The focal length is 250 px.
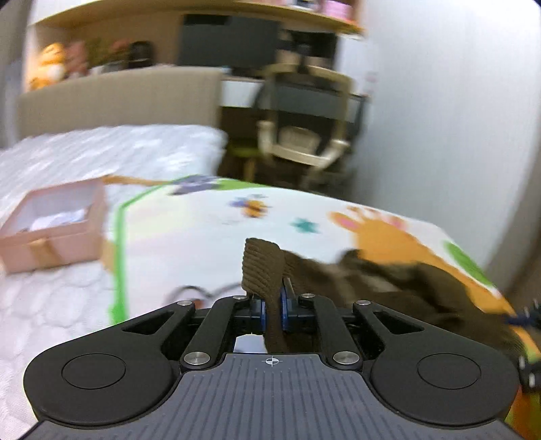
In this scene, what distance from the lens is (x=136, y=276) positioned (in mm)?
278

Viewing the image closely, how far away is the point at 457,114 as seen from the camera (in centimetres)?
73.0

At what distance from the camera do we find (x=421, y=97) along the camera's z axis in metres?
0.94

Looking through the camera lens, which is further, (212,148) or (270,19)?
(270,19)

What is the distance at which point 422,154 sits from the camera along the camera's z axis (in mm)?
994

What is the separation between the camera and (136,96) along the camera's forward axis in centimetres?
115.6

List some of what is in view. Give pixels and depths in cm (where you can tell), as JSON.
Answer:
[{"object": "open pink box", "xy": [51, 237]}, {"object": "dark brown garment", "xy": [389, 281]}, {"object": "cartoon play mat", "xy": [203, 230], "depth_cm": 38.2}]

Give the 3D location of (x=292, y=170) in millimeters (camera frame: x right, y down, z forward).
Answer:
(124, -289, 1331)

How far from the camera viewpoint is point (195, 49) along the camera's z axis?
1.36 metres

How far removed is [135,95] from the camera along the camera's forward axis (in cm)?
115.6

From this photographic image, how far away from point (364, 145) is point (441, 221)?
2.741ft

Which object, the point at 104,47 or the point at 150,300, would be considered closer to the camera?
the point at 150,300

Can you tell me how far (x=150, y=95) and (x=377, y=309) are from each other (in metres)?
1.50

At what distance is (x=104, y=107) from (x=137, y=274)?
4.638 ft

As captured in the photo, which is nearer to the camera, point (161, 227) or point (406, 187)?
point (161, 227)

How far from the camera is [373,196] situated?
4.777 feet

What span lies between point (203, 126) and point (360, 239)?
3.512ft

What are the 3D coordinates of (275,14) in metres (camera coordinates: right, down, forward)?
(0.047, -1.502, 1.339)
